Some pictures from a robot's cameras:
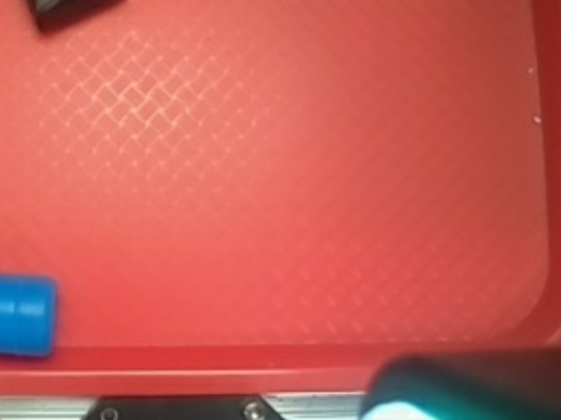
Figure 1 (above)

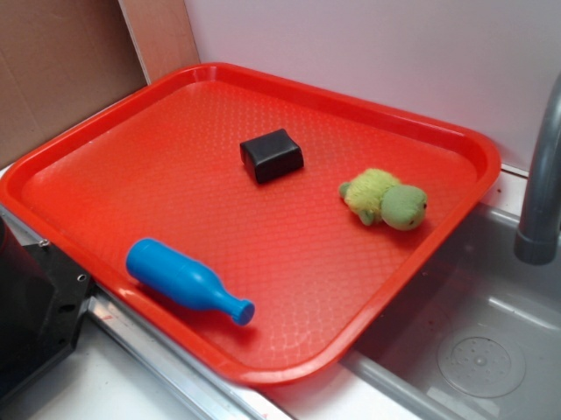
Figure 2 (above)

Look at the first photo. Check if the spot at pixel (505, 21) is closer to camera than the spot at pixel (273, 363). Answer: no
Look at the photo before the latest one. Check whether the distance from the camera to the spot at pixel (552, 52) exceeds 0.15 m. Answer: yes
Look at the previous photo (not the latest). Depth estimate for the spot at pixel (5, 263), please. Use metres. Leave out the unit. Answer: 0.261
